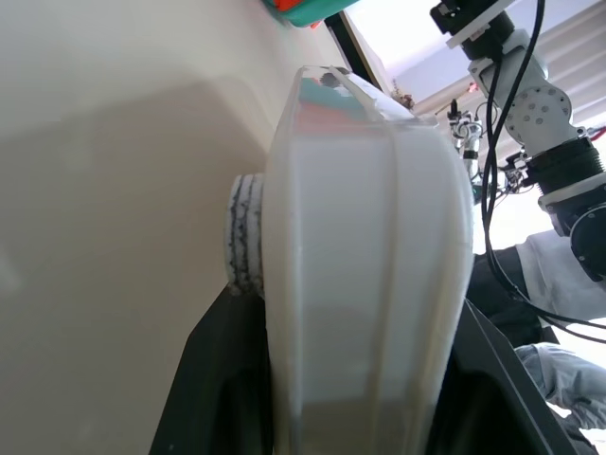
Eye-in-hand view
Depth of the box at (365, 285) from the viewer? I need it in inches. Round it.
2 in
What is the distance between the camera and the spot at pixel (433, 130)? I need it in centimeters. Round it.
6 cm
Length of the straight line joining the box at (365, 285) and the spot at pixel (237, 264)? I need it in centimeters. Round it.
2 cm
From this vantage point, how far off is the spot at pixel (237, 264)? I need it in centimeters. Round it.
7 cm
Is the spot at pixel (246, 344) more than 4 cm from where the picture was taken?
yes
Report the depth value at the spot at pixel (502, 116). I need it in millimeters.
352 mm
